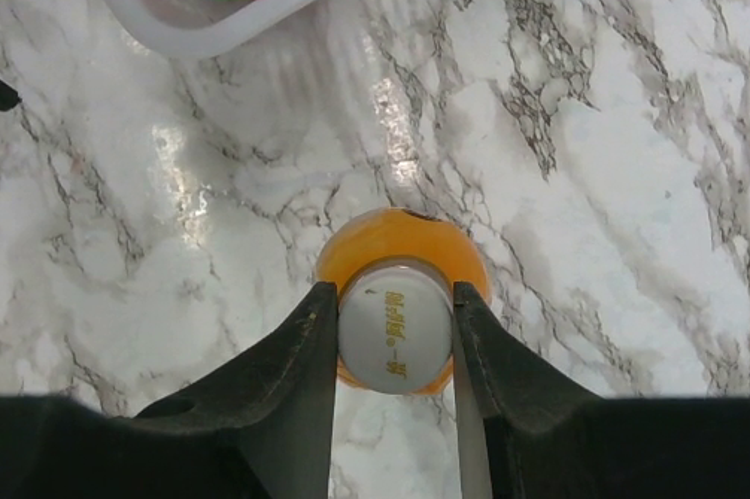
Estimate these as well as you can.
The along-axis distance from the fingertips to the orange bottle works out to 1.4 cm.
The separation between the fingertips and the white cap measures 0.3 cm.
